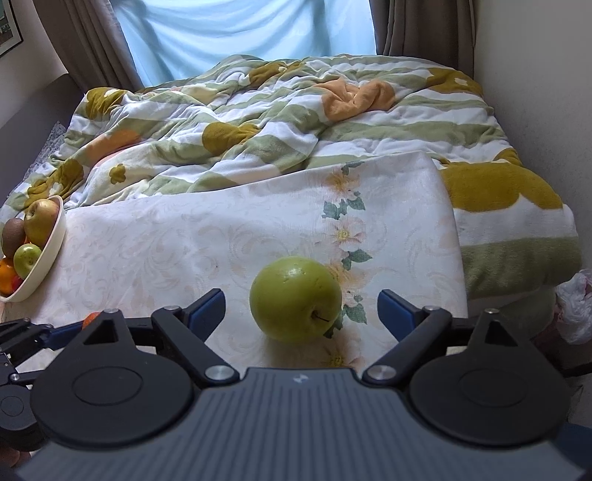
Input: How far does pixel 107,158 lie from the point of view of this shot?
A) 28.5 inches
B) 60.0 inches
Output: A
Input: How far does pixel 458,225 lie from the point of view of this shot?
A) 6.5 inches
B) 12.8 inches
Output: B
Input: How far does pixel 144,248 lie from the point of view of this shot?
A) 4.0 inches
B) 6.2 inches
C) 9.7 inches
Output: C
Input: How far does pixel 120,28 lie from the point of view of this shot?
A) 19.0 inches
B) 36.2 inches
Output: B
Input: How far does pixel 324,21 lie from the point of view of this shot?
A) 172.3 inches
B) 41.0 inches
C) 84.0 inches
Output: B
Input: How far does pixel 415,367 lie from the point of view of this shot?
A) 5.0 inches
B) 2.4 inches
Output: B
